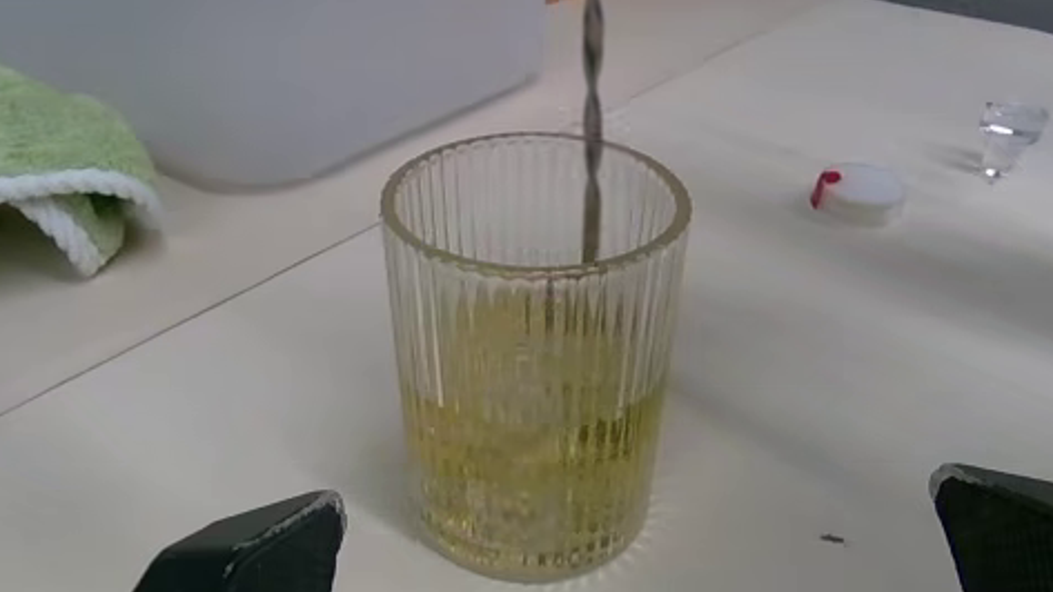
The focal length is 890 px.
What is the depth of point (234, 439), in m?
0.270
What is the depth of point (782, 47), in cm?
55.9
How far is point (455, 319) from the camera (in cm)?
18.9
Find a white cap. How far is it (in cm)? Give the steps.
Pixel: (862, 194)
Endpoints: (815, 186), (903, 201)
Size in the image = √((903 - 815)² + (201 - 186)²) = 89 px
Physical size ≈ 3.8 cm
Distance from the camera = focal length · physical size / size in the image = 890 · 3.8 / 89 = 38.0 cm
